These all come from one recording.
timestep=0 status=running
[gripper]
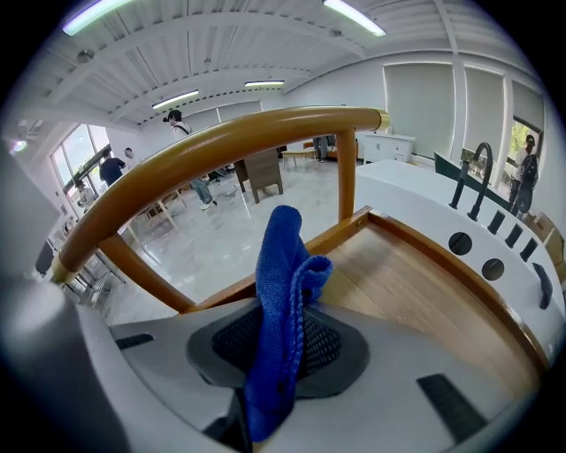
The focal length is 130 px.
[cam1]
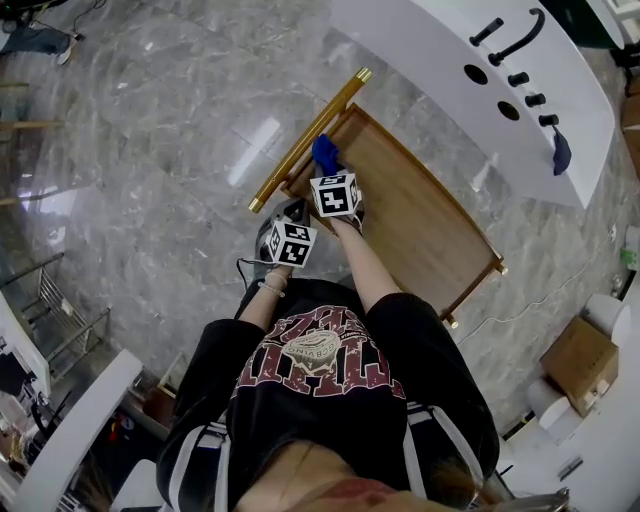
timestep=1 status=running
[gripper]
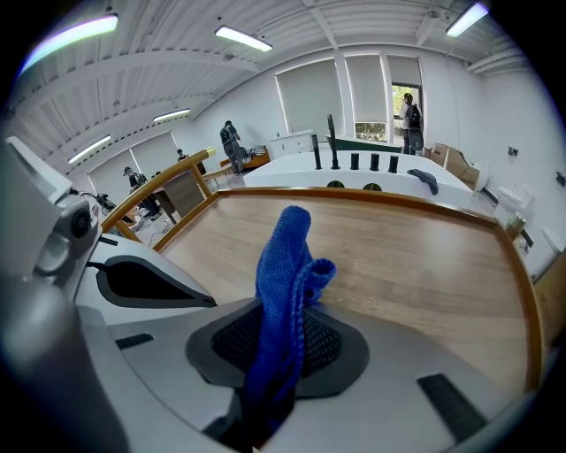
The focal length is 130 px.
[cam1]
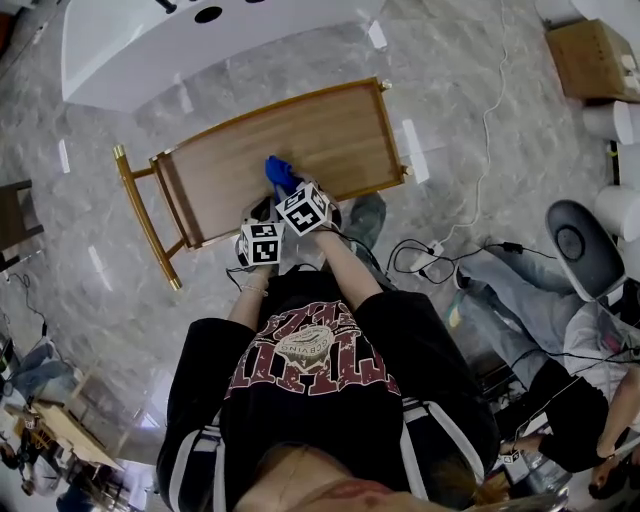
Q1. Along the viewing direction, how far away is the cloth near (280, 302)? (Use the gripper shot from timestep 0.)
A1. 0.3 feet

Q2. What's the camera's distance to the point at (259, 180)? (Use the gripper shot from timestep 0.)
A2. 5.5 feet

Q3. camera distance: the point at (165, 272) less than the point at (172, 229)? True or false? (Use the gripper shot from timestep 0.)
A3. true

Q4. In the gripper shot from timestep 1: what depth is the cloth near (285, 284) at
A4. 0.3 feet

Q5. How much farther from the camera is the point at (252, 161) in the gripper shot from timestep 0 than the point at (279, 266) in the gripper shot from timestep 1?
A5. 4.6 feet

